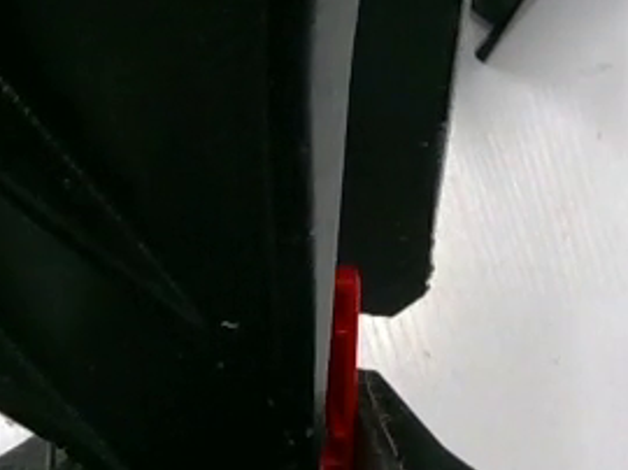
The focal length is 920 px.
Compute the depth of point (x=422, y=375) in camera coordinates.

15.5 inches.

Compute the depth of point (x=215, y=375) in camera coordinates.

3.6 inches.

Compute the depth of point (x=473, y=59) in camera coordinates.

16.6 inches.

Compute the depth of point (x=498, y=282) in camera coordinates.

15.8 inches.

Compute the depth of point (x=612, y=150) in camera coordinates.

16.4 inches.

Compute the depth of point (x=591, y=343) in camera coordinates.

15.7 inches.

